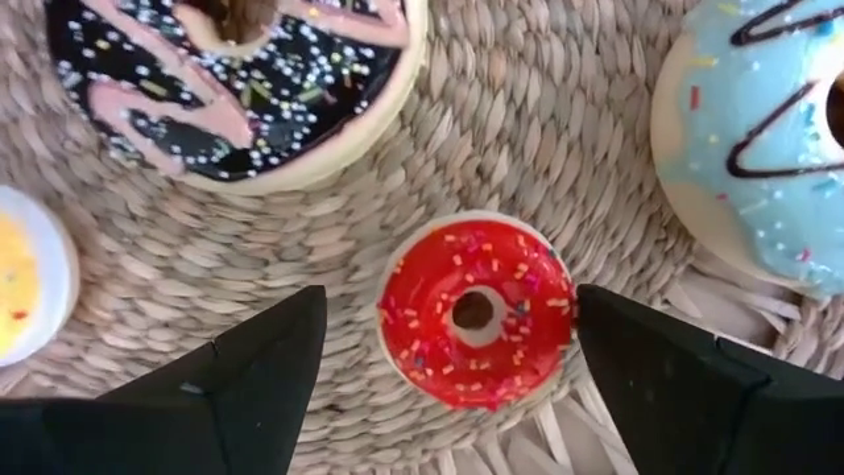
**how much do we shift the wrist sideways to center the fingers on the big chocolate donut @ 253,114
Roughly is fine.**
4 cm to the left.

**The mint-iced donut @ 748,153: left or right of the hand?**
Right.

